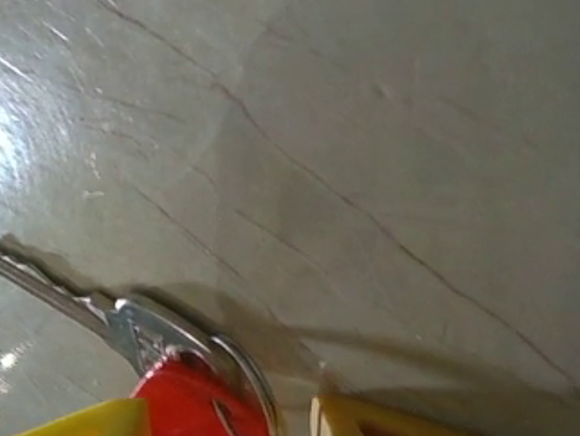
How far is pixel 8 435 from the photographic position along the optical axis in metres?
0.20

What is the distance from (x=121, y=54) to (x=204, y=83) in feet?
0.03

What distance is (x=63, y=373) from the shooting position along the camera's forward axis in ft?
0.46

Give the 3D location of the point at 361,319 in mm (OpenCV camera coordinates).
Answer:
(8, 11, 80)

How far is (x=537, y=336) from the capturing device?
0.222 feet

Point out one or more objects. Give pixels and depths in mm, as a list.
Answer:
- key (190, 435): 112 mm

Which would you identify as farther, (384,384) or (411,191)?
(384,384)

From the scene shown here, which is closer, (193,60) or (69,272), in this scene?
(193,60)

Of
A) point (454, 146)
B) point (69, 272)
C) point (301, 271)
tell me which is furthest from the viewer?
point (69, 272)

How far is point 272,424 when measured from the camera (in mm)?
104

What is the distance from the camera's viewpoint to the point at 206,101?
7.0cm

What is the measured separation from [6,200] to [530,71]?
82mm

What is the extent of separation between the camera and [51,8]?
2.84 inches

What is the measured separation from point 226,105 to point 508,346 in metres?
0.04

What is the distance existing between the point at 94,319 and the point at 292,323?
0.04 meters

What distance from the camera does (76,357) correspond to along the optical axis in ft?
0.43

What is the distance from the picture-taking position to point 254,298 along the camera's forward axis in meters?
0.09

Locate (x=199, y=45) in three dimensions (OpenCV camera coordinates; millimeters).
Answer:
(-9, -16, 65)
